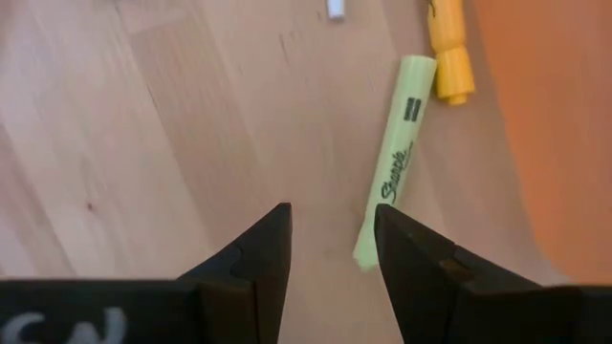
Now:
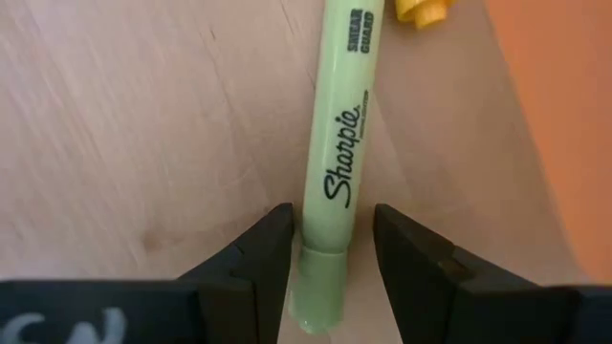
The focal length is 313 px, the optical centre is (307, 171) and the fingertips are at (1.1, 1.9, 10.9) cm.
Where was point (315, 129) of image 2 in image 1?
[380, 159]
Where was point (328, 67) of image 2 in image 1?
[392, 126]
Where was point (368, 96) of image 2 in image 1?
[413, 145]
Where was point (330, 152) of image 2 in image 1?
[387, 173]
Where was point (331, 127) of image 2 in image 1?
[389, 159]
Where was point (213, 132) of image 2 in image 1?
[322, 152]
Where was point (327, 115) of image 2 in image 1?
[388, 152]
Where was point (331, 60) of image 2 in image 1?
[394, 123]
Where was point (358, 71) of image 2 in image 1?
[408, 131]
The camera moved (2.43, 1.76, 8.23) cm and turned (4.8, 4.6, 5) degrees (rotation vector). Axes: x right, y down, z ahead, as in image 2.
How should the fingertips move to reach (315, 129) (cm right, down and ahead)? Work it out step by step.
Same point in image 1: (380, 159)
Lens distortion: small
With the camera's turn undone = (380, 159) rotated by (-4.8, -4.6, -5) degrees = (354, 180)
Parallax in y = 180 − 129 = 51 px
Pixels from centre = 180 − 171 = 9 px
Depth = (focal length × move down − pixels from centre × move ahead) ÷ parallax = (313 × 1.76 − 9 × 8.23) ÷ 51 = (550.88 − 74.07) ÷ 51 = 476.81 ÷ 51 = 9.3 cm
Right of the camera = (x − centre x) × depth ÷ focal length = (315 − 307) × 9.3 ÷ 313 = 0.2 cm
Down from the camera = (y − centre y) × depth ÷ focal length = (129 − 171) × 9.3 ÷ 313 = -1.2 cm
Offset = (right, down, depth) − fingertips = (0.2, -1.2, 9.3) − (1.1, 1.9, 10.9) = (-0.9, -3.1, -1.6) cm
If I closed now, would that point be between the fingertips? no
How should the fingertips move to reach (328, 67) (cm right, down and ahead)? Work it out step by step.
Same point in image 1: (392, 126)
Lens distortion: small
With the camera's turn undone = (392, 126) rotated by (-4.8, -4.6, -5) degrees = (362, 147)
Parallax in y = 147 − 67 = 80 px
Pixels from centre = 147 − 171 = -24 px
Depth = (focal length × move down − pixels from centre × move ahead) ÷ parallax = (313 × 1.76 − (-24) × 8.23) ÷ 80 = (550.88 − (-197.52)) ÷ 80 = 748.4 ÷ 80 = 9.4 cm
Right of the camera = (x − centre x) × depth ÷ focal length = (328 − 307) × 9.4 ÷ 313 = 0.6 cm
Down from the camera = (y − centre y) × depth ÷ focal length = (67 − 171) × 9.4 ÷ 313 = -3.1 cm
Offset = (right, down, depth) − fingertips = (0.6, -3.1, 9.4) − (1.1, 1.9, 10.9) = (-0.5, -5.0, -1.5) cm
If I closed now, would that point be between the fingertips? no
